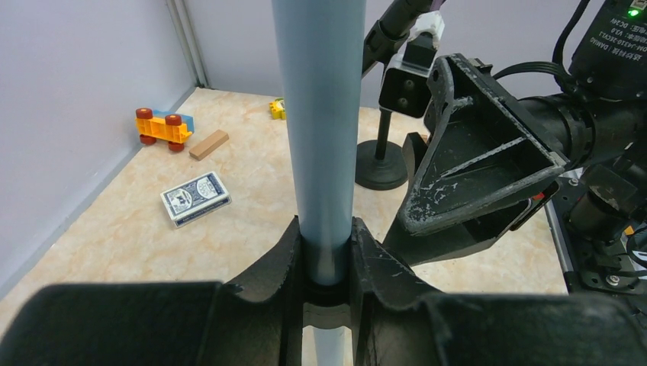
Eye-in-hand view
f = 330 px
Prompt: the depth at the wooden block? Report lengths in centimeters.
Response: Roughly 60.4 cm from the viewpoint.

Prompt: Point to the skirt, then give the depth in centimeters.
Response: I don't see any skirt in this image.

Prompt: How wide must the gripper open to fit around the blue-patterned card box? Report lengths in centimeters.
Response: Probably around 9.0 cm.

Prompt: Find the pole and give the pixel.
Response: (320, 114)

